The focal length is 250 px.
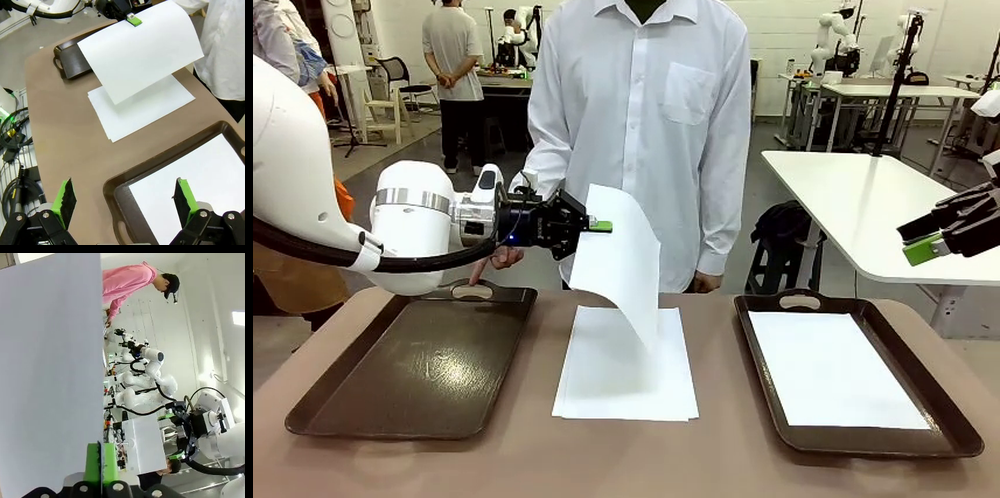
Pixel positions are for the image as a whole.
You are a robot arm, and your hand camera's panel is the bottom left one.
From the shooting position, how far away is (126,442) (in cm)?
242.4

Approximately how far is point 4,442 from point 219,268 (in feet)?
11.951

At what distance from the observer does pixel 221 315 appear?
11.625 feet

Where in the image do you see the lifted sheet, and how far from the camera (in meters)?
(40, 368), 0.168 meters

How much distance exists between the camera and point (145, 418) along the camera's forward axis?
8.098ft

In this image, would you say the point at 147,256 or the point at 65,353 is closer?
the point at 65,353

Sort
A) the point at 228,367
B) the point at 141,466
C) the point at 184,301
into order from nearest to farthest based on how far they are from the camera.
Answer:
the point at 141,466 → the point at 228,367 → the point at 184,301

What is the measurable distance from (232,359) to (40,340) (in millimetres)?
3749

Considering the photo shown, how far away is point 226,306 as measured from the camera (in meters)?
3.311

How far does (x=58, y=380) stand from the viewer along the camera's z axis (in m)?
0.165

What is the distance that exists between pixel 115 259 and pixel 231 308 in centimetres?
202.9

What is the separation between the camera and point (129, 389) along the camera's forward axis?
2.361 m

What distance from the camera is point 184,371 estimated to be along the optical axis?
5.281 m

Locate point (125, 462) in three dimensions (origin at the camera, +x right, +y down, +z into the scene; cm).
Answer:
(4.5, 84.7, 235.4)

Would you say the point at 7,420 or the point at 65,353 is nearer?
the point at 65,353

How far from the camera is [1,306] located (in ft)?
0.554

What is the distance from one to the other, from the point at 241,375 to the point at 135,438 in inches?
75.10

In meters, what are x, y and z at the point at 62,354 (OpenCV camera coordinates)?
(-0.039, -0.014, 0.161)
